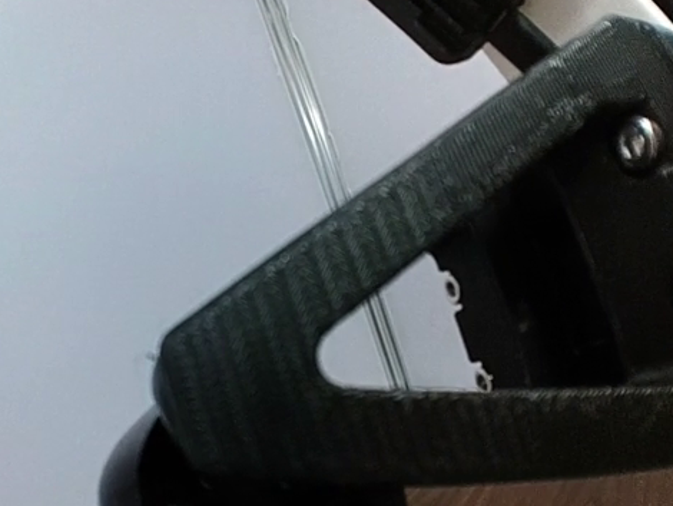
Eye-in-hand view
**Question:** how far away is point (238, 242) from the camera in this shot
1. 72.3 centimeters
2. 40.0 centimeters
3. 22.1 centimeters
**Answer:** 1.

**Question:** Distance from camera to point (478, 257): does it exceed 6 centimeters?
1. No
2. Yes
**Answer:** 2.

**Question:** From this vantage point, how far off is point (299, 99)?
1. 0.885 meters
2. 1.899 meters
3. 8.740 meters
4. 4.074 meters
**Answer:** 1.

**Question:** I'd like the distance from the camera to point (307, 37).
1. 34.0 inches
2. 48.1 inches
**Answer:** 1.

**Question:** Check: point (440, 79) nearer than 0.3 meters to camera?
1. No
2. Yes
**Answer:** 1.

